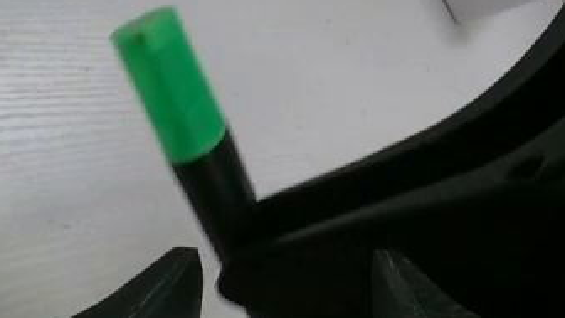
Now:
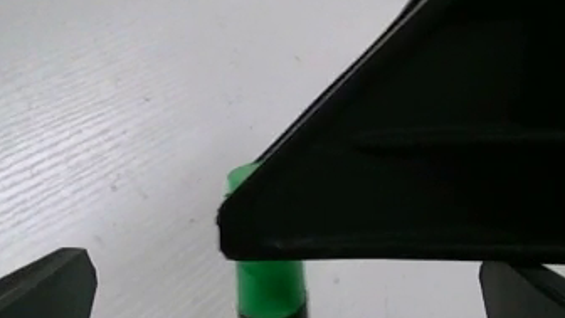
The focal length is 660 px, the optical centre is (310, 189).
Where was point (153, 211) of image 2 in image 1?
hidden
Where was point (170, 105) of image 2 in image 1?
[253, 108]
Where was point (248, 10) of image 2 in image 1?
[338, 53]
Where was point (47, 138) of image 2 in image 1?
hidden
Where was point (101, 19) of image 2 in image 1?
[224, 7]
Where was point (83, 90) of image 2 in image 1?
hidden
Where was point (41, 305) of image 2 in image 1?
on the gripper
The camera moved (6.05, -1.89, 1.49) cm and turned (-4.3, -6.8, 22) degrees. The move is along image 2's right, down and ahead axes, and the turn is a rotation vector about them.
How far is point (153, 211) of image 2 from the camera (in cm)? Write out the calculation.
Match in image 1: hidden, so can't triangulate
Estimated depth ≈ 30.1 cm
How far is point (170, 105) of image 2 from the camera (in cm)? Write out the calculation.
Match in image 1: (253, 108)
Lens distortion: small
Corrected for the turn = (253, 108) rotated by (4.3, 6.8, -22) degrees = (294, 72)
Shift in x = 294 − 170 = 124 px
Pixels from centre = 294 − 310 = -16 px
Depth = (focal length × move right − pixels from centre × move ahead) / shift = (660 × 6.05 − (-16) × 1.49) / 124 = (3993 − (-23.84)) / 124 = 4016.84 / 124 = 32.4 cm
